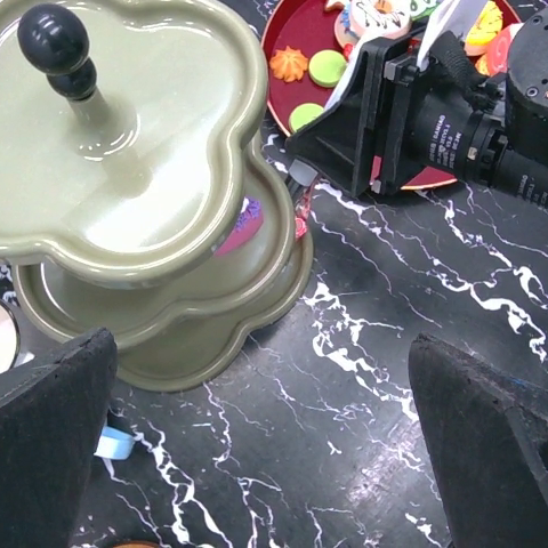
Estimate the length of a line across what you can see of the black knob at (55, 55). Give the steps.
Physical size ≈ 2.7 cm
Opposite edges: (39, 70), (85, 30)
Size in pixels = √((85 - 39)² + (70 - 30)²) = 61 px
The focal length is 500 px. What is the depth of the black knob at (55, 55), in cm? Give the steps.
Distance from the camera = focal length × physical size / size in pixels = 500 × 2.7 / 61 = 22.1 cm
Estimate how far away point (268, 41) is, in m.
0.557
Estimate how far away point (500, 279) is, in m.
0.505
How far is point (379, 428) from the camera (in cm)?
47.2
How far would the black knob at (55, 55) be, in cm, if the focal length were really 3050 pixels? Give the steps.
Distance from the camera = focal length × physical size / size in pixels = 3050 × 2.7 / 61 = 135.0 cm
